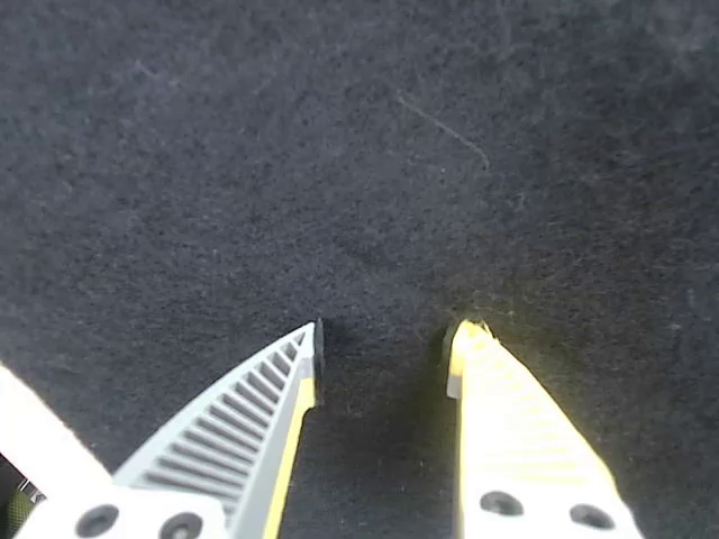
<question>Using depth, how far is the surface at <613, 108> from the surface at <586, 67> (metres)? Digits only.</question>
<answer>0.013</answer>
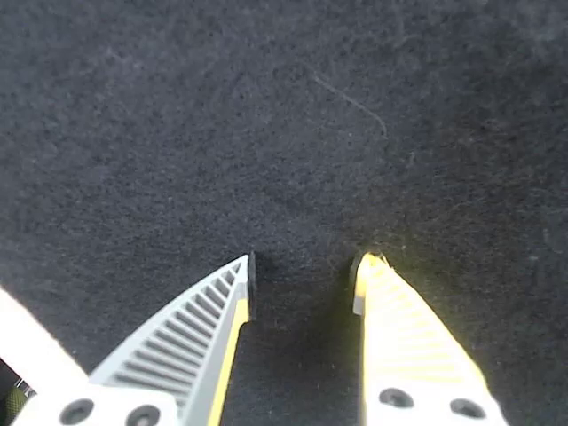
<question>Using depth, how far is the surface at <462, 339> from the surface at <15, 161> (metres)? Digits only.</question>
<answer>0.189</answer>
